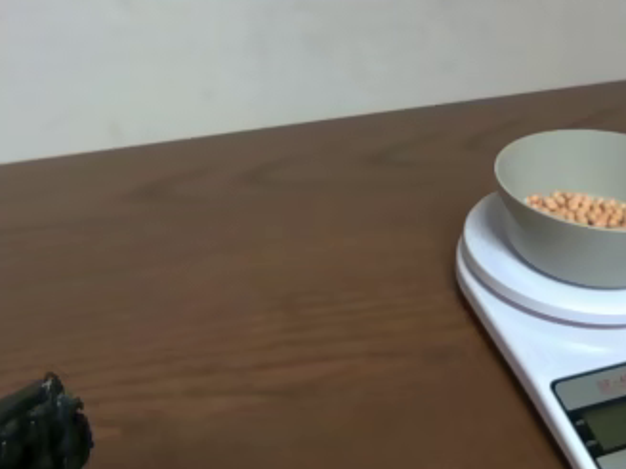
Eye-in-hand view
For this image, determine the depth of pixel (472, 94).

65.2 centimeters

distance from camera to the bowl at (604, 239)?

29.0 centimeters

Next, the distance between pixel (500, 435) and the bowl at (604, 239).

10.8 centimeters

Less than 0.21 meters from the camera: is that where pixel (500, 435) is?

nope

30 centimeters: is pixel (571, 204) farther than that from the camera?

yep

